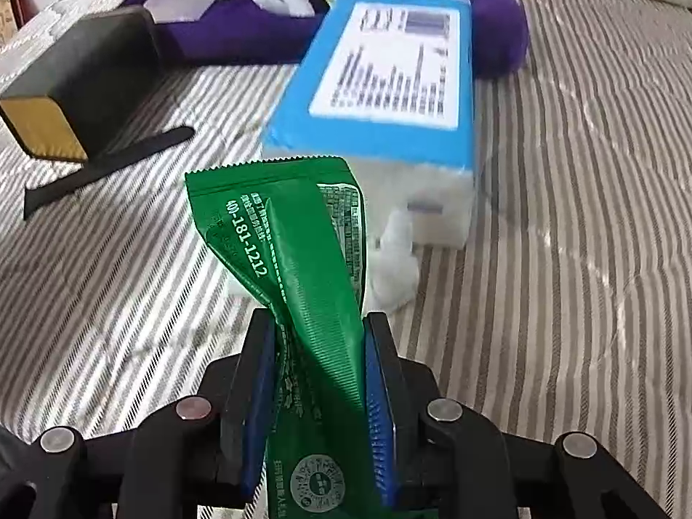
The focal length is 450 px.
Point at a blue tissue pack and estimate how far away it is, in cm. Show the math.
Location: (381, 87)
Edge pixels: (273, 114), (472, 121)
Size in the image = √((472 − 273)² + (121 − 114)²) = 199 px
Physical size ≈ 8.7 cm
Distance from the camera = focal length × physical size ÷ size in the image = 450 × 8.7 ÷ 199 = 19.7 cm
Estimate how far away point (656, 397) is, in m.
0.145
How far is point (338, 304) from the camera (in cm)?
11.0
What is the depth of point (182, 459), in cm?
6.1
